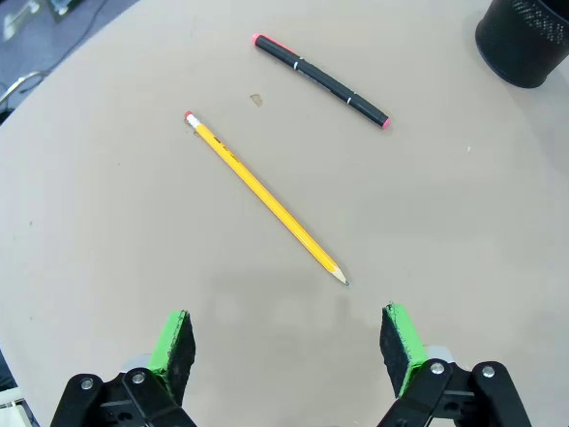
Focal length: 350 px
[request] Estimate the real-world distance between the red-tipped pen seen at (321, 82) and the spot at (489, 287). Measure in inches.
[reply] Straight line: 7.9 in.
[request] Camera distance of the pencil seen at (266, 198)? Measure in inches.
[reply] That's 10.0 in.
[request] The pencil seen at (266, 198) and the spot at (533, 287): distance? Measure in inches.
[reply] Around 8.8 in.
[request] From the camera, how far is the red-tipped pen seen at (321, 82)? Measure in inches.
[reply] That's 10.1 in.
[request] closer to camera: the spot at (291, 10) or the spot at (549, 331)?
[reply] The spot at (549, 331) is closer to the camera.
